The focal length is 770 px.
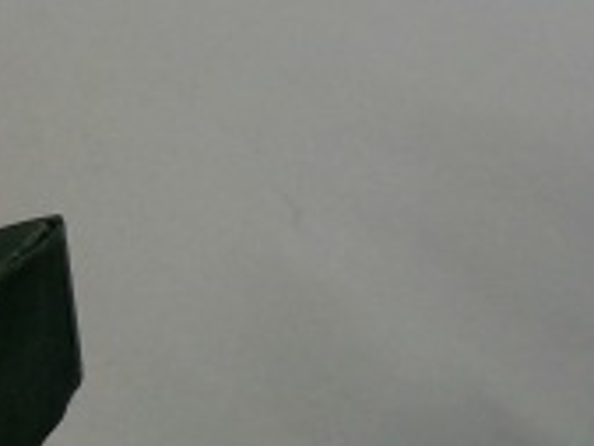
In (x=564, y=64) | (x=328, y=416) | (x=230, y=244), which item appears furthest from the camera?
(x=564, y=64)

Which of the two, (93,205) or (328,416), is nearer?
(328,416)

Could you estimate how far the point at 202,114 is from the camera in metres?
0.203

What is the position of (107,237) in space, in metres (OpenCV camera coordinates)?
(-0.043, 0.003, 0.181)

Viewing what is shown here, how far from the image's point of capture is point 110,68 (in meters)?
0.218

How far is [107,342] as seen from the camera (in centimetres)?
16.3

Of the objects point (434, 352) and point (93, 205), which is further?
point (93, 205)

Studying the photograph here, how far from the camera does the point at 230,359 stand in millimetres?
158

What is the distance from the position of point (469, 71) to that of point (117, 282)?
0.345 ft

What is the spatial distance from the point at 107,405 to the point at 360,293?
55 millimetres

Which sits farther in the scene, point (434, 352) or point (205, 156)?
point (205, 156)

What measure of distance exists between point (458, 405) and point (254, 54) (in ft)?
0.381

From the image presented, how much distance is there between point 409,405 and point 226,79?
10.6 cm

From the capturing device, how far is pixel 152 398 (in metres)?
0.154

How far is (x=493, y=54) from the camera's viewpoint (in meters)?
0.205

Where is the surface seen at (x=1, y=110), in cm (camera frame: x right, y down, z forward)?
(-7.9, -3.1, 21.2)

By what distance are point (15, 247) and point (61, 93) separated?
0.140 meters

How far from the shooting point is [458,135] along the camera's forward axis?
0.618 ft

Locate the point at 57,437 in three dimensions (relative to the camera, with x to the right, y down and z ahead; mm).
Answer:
(-45, 40, 150)

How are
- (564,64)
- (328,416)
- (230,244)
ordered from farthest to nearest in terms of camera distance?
(564,64) > (230,244) > (328,416)

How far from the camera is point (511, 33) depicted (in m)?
0.210

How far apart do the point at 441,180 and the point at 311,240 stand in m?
0.035

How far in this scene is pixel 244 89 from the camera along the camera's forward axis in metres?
0.207
